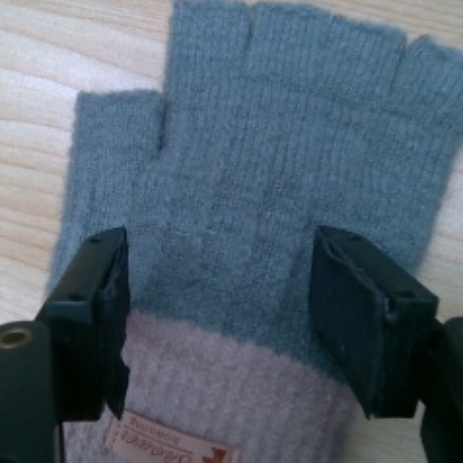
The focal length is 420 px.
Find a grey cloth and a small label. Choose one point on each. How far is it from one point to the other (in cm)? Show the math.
Grey cloth: pixel (300, 133), depth ≈ 12.6 cm
Small label: pixel (146, 442), depth ≈ 11.4 cm
Offset across the image ≈ 9.7 cm
Depth offset = 12.6 - 11.4 = 1.2 cm
Straight-line distance = √(offset across the image² + depth offset²) = √(9.7² + 1.2²) = 9.8 cm
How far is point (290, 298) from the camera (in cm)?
11.7
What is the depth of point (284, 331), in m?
0.116
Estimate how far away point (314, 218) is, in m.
0.121
